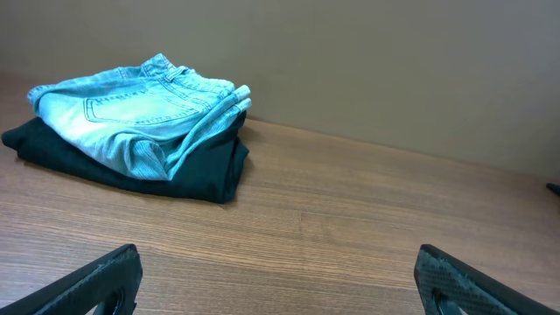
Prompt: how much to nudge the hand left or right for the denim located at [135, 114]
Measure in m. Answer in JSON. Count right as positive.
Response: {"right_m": -0.201}

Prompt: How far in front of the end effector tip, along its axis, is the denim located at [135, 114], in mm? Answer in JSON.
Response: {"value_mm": 306}

